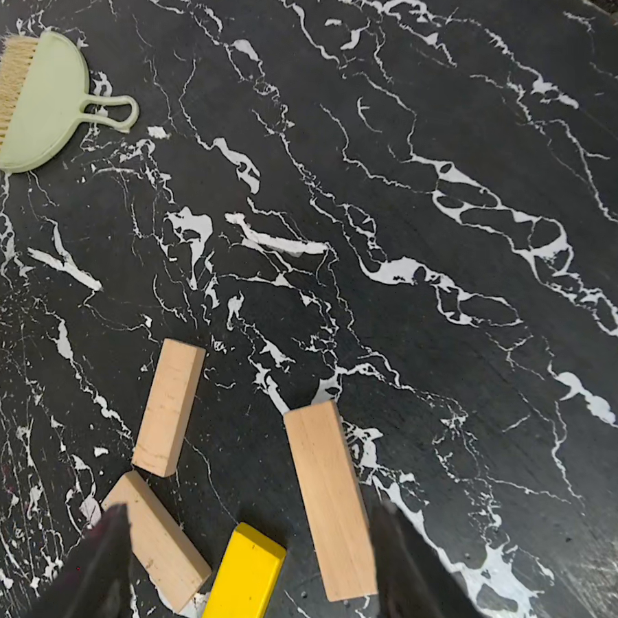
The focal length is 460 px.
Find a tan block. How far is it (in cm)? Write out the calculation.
Position in the image: (327, 503)
Opposite edges: (305, 508), (360, 495)
Size in the image = √((360 − 305)² + (508 − 495)²) = 57 px
Real size ≈ 3.0 cm
Distance from the camera = focal length × real size / size in the image = 460 × 3.0 / 57 = 24.2 cm
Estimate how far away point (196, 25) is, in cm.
36.0
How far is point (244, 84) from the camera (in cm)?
33.4
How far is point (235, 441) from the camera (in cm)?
28.5
